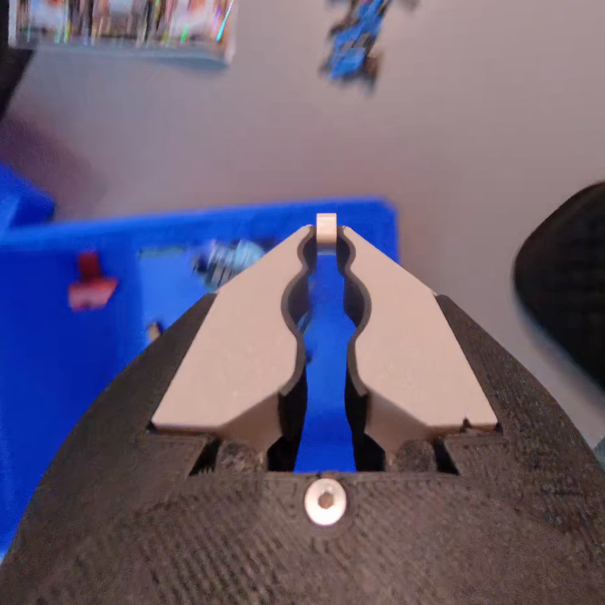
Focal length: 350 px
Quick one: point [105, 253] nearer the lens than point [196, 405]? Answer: no
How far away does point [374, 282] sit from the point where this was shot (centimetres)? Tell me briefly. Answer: Depth: 10.0 centimetres.
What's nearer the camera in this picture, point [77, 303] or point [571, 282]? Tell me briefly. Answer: Point [571, 282] is the nearer one.
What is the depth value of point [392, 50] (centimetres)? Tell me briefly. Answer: Roughly 24.7 centimetres from the viewpoint.
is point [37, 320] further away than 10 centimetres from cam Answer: yes
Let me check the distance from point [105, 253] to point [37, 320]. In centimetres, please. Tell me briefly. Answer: Looks like 7.1 centimetres.
